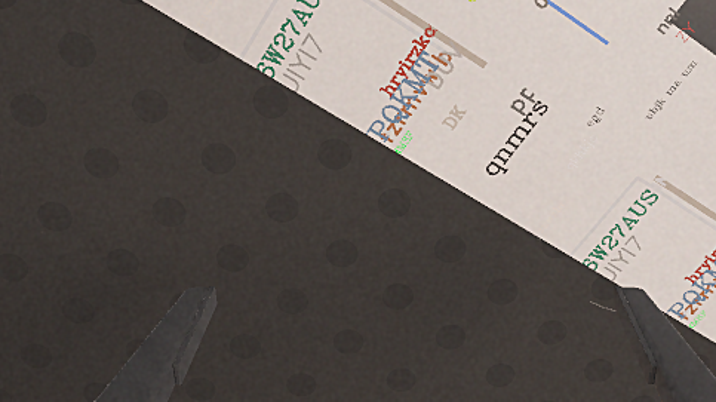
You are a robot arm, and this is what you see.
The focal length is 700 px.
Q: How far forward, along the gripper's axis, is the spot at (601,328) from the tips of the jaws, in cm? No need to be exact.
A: 4
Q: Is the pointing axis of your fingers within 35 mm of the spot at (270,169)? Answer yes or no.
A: No
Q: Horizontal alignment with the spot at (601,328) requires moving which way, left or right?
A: right
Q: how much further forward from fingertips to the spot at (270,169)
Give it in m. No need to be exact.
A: 0.04
